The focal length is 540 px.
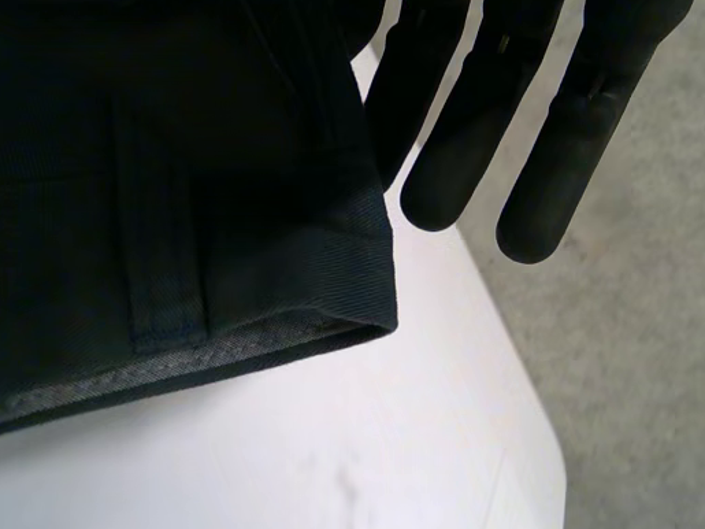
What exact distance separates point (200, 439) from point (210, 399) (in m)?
0.016

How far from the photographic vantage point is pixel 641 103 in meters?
0.509

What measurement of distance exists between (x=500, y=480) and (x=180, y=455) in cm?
32.1

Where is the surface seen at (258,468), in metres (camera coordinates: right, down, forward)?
(-0.039, 0.085, 0.229)

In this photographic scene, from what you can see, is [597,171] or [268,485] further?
[597,171]

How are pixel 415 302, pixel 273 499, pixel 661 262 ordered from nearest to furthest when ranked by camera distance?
pixel 273 499
pixel 415 302
pixel 661 262

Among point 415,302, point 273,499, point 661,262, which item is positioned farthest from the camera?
point 661,262

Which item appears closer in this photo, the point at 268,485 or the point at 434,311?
the point at 268,485

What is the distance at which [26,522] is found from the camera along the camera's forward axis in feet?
0.502

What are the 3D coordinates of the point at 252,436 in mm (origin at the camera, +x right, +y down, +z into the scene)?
(-42, 73, 233)

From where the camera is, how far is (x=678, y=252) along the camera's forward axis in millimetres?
531

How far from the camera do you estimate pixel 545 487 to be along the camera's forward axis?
1.746 feet

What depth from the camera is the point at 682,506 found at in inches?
23.37

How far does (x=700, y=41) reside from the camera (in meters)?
0.477

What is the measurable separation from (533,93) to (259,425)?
45.6cm

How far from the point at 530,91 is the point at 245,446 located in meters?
0.468

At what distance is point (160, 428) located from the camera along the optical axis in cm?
19.8

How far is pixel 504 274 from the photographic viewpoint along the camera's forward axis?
0.608m

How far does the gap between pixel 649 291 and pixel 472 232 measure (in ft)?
0.630

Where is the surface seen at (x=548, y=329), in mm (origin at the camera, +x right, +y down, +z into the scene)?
(220, 73, 604)

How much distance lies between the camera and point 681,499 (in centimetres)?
59.2

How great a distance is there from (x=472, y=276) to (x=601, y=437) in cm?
23.8
